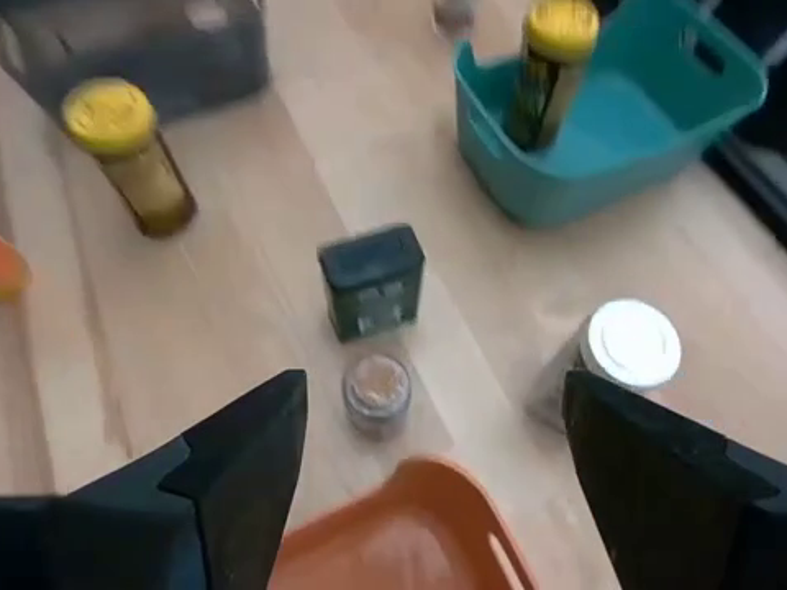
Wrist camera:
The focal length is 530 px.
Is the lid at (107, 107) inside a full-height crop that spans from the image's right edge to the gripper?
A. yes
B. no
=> B. no
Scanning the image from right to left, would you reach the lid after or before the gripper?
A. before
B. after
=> B. after
